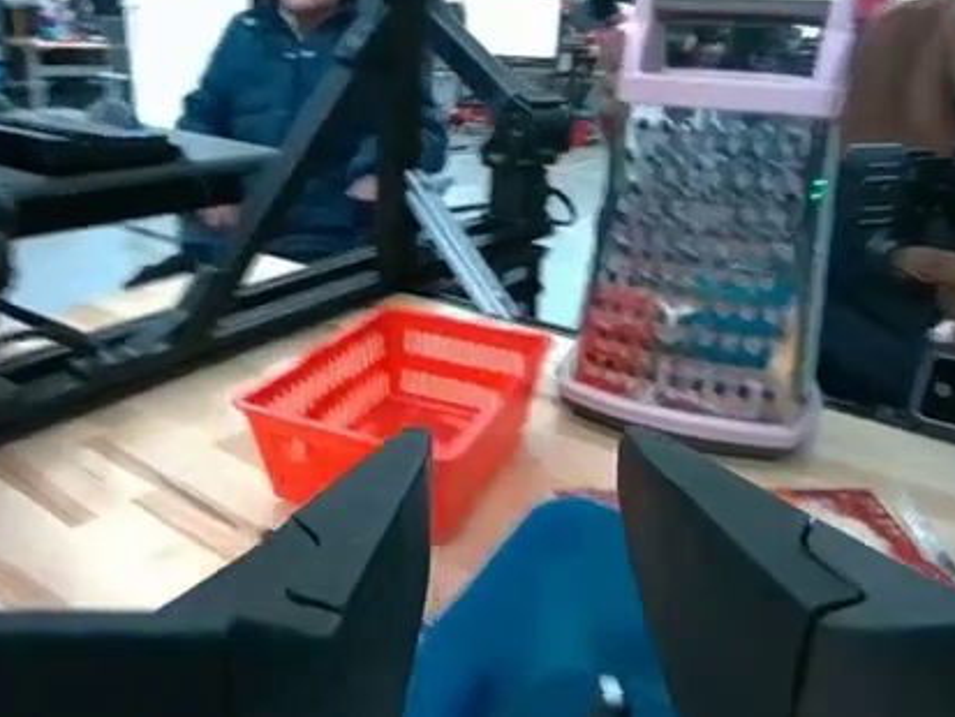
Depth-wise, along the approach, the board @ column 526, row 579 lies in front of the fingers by 4 in.
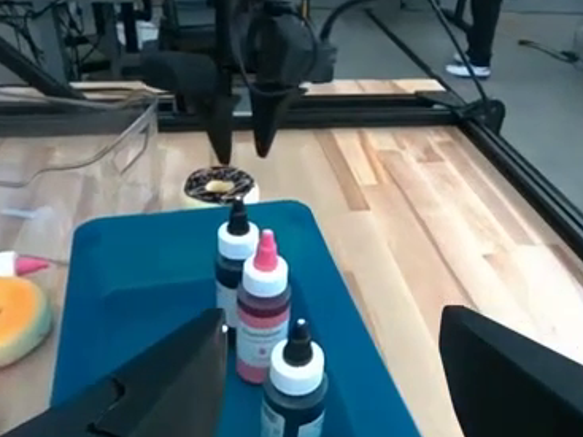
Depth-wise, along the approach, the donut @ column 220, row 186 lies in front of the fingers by 16 in.
